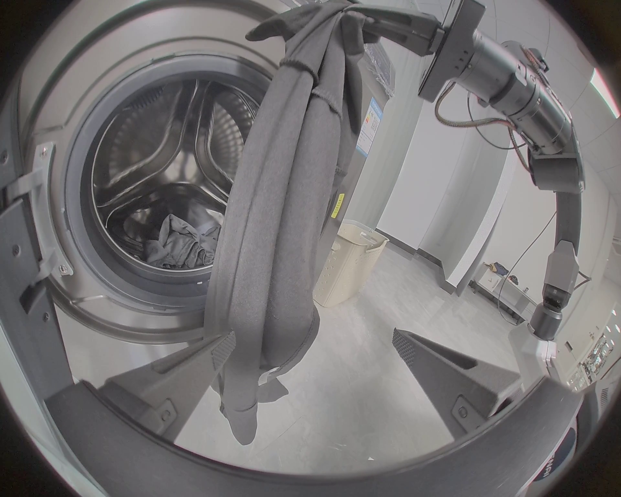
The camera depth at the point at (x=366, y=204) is 174.1cm.
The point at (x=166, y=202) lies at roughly 34.2cm from the camera.
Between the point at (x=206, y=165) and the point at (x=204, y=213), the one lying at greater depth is the point at (x=204, y=213).
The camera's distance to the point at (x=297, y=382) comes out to 42.7cm.
